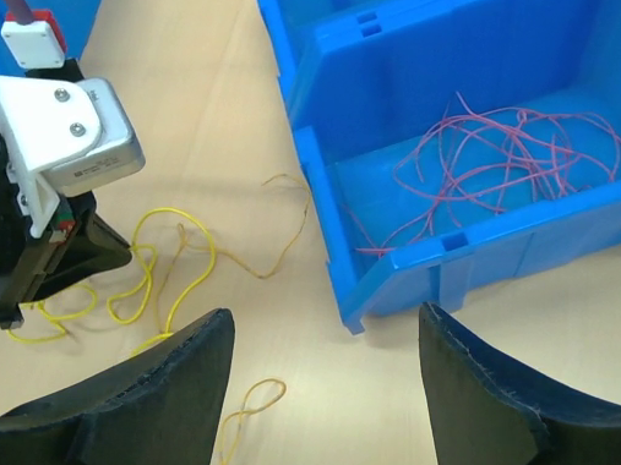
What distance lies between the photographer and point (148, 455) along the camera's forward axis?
0.279 feet

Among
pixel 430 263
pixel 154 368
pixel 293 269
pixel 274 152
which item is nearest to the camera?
pixel 154 368

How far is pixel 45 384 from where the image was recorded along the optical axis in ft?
1.20

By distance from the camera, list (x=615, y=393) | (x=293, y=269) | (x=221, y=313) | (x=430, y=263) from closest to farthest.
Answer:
(x=221, y=313) → (x=430, y=263) → (x=615, y=393) → (x=293, y=269)

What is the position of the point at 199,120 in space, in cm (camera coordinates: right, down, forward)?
(-9.7, -9.7, 43.3)

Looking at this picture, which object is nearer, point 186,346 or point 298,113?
point 186,346

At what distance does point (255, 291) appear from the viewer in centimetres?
35.6

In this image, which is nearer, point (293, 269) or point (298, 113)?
point (298, 113)

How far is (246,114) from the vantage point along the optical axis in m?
0.42

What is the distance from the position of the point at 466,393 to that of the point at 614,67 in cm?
32.0

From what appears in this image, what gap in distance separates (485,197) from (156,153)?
0.28 meters

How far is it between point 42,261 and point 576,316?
1.034 ft

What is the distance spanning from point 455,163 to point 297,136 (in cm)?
11.8

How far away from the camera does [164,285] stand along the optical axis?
0.38m

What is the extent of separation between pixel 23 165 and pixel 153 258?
0.18m

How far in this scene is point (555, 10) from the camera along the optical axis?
29.0 cm

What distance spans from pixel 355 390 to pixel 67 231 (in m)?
0.19

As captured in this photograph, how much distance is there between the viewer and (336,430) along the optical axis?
0.30 metres

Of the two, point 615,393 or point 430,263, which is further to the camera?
point 615,393

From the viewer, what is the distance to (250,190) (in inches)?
15.41

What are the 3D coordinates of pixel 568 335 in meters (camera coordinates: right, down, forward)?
(0.164, 0.065, 0.293)

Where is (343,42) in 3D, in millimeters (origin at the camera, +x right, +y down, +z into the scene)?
(19, -110, 283)

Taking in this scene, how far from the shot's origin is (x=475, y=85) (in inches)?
13.19
